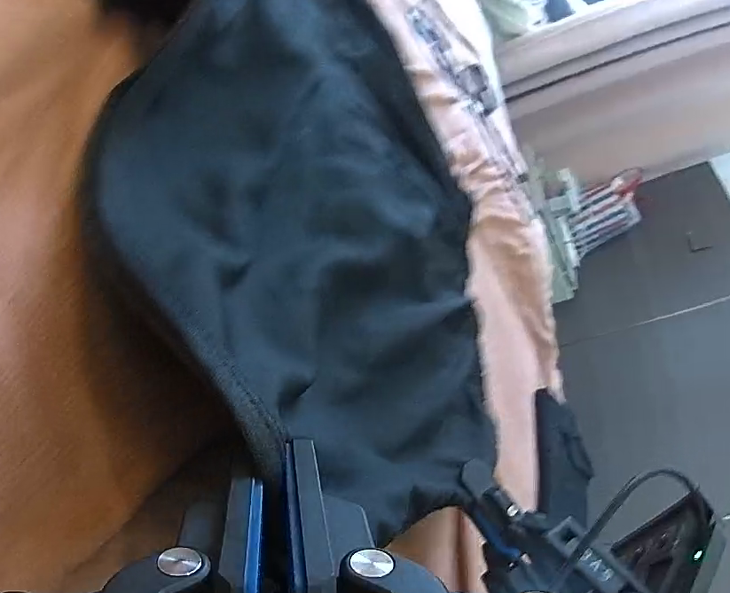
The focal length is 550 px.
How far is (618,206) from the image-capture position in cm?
178.1

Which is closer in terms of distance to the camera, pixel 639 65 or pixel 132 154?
pixel 132 154

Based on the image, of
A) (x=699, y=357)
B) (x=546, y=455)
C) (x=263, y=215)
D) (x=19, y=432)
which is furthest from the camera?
(x=699, y=357)

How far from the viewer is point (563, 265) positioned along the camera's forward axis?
175.1cm

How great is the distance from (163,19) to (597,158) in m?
1.893

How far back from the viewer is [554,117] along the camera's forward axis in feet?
5.632

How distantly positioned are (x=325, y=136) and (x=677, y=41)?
1.715 metres

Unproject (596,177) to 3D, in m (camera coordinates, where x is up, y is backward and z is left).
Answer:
(0.432, -1.864, -0.866)

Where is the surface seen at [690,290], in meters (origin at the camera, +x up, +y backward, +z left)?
(0.028, -1.607, -1.104)

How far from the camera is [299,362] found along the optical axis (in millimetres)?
204

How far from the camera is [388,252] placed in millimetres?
276

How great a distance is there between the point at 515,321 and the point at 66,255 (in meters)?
0.611

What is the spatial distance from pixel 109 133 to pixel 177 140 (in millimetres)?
33

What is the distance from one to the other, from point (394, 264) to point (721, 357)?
1.593 metres

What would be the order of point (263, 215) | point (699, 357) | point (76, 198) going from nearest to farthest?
point (76, 198), point (263, 215), point (699, 357)

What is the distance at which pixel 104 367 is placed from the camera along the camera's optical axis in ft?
0.460

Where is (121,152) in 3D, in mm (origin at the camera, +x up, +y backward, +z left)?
(45, -150, 73)

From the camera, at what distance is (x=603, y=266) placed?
1.846 metres

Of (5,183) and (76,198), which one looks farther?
(76,198)

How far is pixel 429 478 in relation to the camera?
0.249 meters

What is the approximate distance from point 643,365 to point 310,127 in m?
1.616

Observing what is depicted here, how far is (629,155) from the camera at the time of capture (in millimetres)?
1783

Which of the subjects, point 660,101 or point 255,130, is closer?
point 255,130
